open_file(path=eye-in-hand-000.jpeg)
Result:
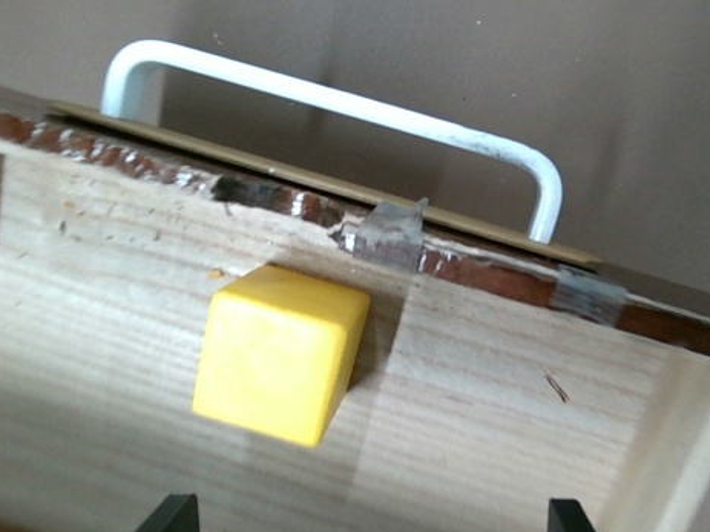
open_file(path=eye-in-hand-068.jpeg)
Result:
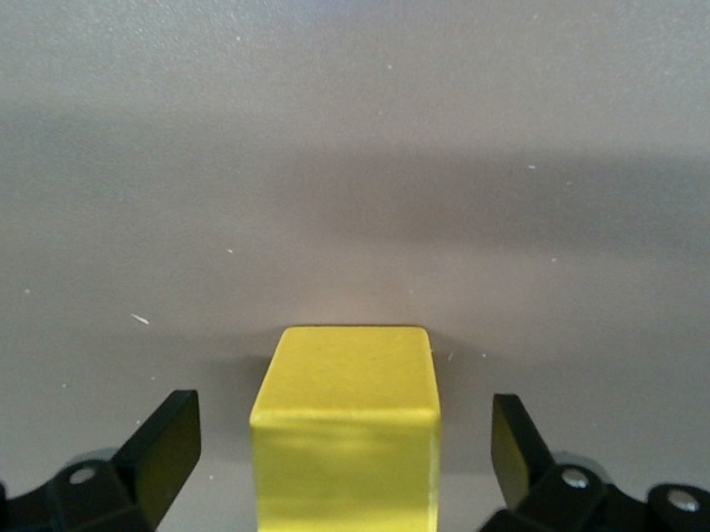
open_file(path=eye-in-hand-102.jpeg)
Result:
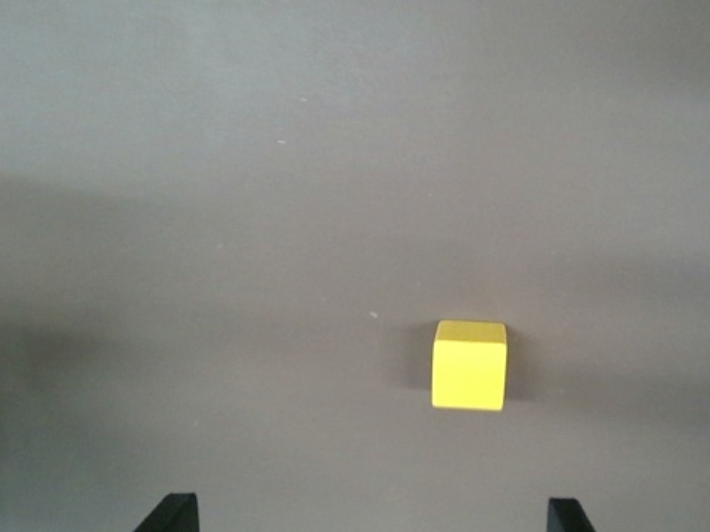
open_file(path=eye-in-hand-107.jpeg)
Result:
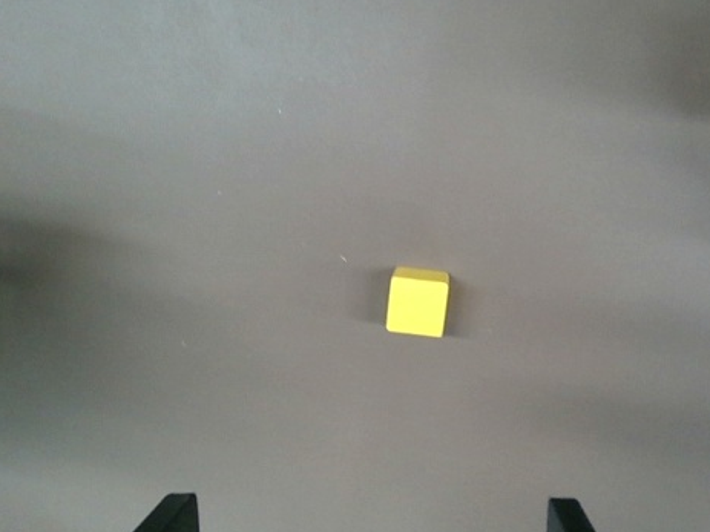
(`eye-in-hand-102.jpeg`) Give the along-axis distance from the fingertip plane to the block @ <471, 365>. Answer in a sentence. The forward distance from the fingertips along the gripper's pointing direction to the block @ <471, 365> is 0.239m.
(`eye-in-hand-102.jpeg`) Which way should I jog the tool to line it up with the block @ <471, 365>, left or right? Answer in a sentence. To bring the tool in line with the block @ <471, 365>, nudge it right.
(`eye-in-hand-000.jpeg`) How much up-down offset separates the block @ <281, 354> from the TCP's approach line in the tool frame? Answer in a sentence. The gripper-frame vertical offset from the gripper line to the block @ <281, 354> comes out to 0.034m up.
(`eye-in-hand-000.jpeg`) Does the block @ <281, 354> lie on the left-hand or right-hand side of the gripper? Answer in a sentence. Relative to my fingers, the block @ <281, 354> is on my left.
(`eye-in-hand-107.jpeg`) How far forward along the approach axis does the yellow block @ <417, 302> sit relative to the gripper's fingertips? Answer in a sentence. The axial distance from the jaws to the yellow block @ <417, 302> is 0.351m.
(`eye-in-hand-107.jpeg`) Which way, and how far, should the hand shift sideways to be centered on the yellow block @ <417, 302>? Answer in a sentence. With respect to the gripper tips, the lateral displacement of the yellow block @ <417, 302> is 0.014m right.
